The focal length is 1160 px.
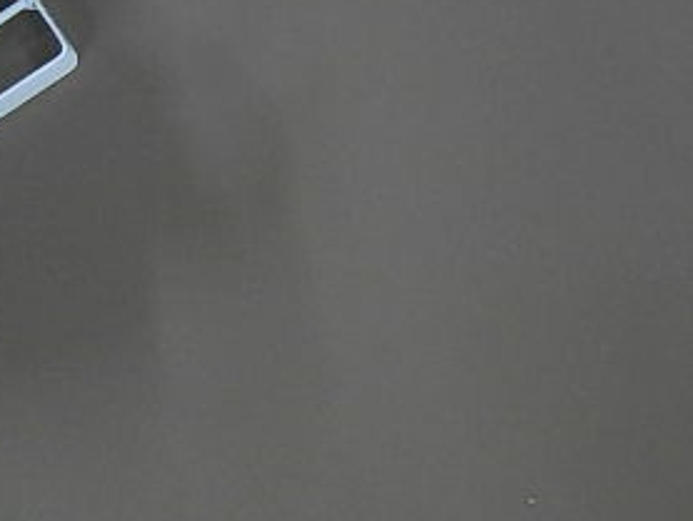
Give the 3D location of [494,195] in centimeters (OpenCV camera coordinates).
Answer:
(5.4, -2.4, 42.0)

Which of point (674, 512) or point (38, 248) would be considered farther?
point (38, 248)

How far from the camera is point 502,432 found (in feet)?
1.337

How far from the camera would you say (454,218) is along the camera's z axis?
16.51 inches

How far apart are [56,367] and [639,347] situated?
20.7cm

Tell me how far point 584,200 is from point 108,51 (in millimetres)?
185

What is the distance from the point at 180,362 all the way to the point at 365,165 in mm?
96

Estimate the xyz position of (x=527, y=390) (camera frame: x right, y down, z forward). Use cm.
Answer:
(6.4, 4.6, 40.9)

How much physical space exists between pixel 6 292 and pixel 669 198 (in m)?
0.241

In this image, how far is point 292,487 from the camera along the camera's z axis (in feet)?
1.346

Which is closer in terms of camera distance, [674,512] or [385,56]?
[674,512]

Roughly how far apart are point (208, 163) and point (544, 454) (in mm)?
160

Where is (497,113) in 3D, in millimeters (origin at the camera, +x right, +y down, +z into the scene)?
(56, -54, 424)

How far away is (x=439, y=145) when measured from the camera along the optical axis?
424 mm

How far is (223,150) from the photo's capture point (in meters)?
0.429

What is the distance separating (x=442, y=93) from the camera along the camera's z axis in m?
0.426

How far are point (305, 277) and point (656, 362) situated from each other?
0.423 ft

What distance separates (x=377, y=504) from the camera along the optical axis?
1.337 ft

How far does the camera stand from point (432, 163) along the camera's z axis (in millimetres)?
423

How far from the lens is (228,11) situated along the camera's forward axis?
437 millimetres
